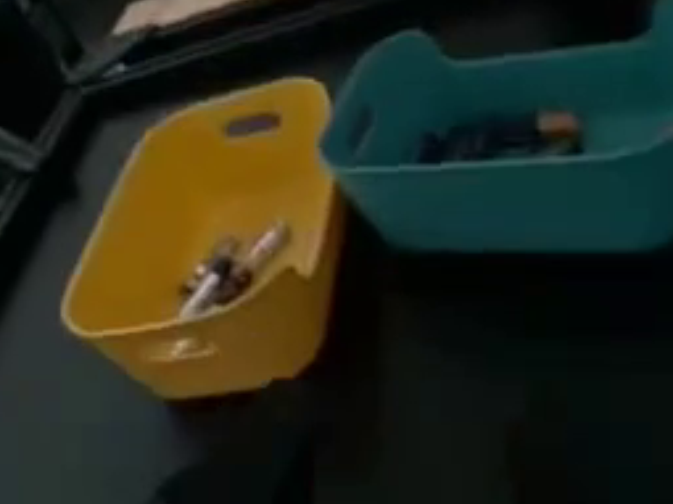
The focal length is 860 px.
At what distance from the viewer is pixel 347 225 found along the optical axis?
0.42 metres

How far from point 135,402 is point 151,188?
0.354 ft

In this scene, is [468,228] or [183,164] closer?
[468,228]

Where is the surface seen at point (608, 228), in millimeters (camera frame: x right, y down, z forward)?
(102, -9, 324)

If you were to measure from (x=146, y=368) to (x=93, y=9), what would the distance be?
312.2 centimetres

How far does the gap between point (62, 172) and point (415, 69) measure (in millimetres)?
283

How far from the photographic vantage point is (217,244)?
0.43 meters

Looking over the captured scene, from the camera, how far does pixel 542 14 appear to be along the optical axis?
0.49 m

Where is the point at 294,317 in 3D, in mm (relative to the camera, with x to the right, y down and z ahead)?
(-17, 26, 339)

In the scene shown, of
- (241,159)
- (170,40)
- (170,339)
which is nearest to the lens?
(170,339)

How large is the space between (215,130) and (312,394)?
160mm

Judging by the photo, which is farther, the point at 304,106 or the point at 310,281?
the point at 304,106

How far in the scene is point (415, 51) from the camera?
41.1 cm

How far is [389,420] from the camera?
32.7 cm

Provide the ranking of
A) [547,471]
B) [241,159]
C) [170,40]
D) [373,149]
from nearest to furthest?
[547,471], [373,149], [241,159], [170,40]

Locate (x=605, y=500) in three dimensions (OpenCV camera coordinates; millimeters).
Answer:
(23, 21, 74)

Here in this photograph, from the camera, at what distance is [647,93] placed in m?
0.38

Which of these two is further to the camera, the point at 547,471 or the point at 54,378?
the point at 54,378

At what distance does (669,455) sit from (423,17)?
0.34 metres

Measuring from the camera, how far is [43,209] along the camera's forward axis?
0.56 meters

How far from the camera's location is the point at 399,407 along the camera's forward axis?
33.0cm

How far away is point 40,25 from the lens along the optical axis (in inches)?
90.36

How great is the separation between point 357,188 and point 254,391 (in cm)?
9.8
